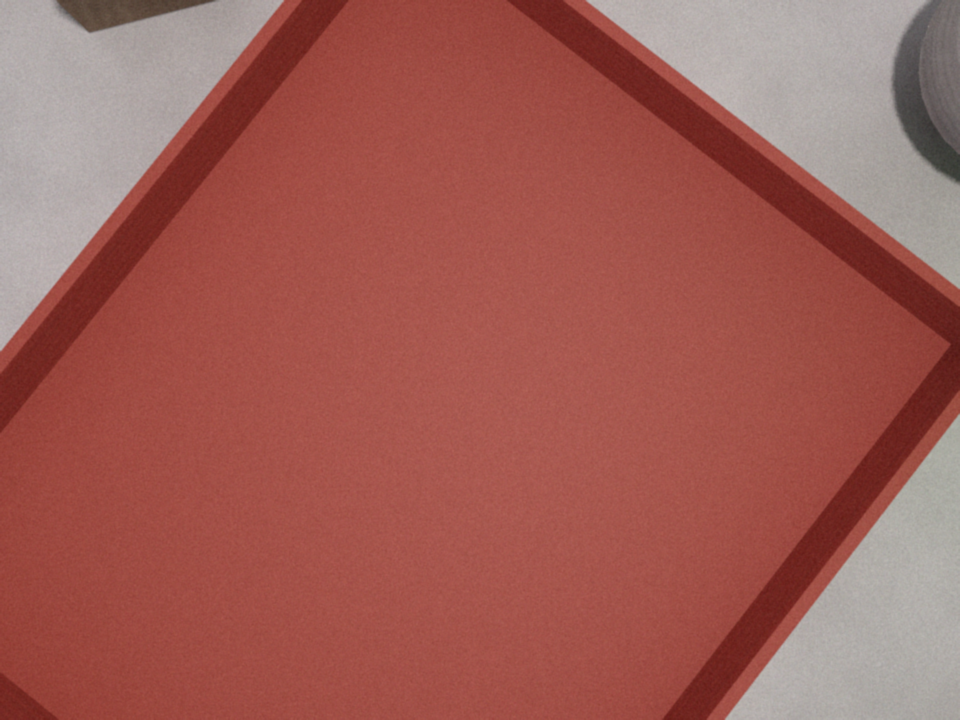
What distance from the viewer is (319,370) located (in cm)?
28.1

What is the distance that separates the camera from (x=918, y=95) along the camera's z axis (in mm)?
287

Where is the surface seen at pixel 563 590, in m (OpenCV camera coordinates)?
(0.021, 0.059, 0.279)

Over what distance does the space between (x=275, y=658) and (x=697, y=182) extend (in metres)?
0.164

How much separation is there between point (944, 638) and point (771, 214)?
118 millimetres

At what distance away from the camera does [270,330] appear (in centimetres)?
28.2

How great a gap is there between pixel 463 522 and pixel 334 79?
12.0 centimetres

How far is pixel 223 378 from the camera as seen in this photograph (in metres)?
0.281

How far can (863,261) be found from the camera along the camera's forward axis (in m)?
0.273

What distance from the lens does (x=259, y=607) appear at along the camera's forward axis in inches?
10.97

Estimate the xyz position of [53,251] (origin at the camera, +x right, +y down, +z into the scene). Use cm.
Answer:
(-11.2, -2.8, 28.6)

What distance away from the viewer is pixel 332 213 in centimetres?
28.3

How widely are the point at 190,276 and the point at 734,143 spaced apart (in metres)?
0.141

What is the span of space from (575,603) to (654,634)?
0.85 inches

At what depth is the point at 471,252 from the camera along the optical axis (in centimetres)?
28.3

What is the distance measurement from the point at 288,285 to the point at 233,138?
0.040 meters

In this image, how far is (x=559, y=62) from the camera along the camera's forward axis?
0.934ft

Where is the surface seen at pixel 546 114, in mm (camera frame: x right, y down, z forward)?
(17, -64, 284)
